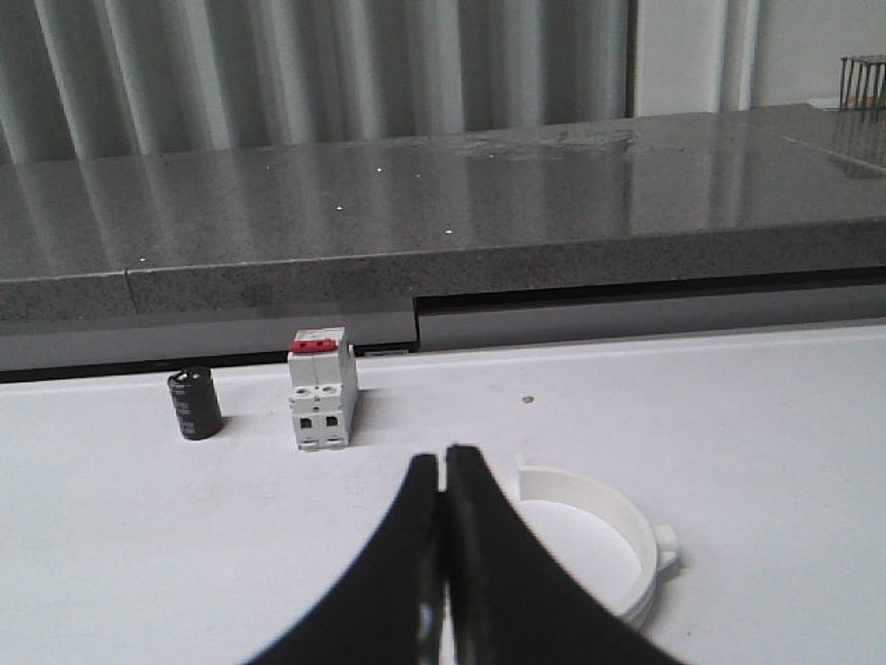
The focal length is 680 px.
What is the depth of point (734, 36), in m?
1.002
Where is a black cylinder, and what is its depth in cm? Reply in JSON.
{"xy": [191, 388], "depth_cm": 48.2}
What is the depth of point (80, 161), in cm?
106.6
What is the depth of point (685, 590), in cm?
34.0
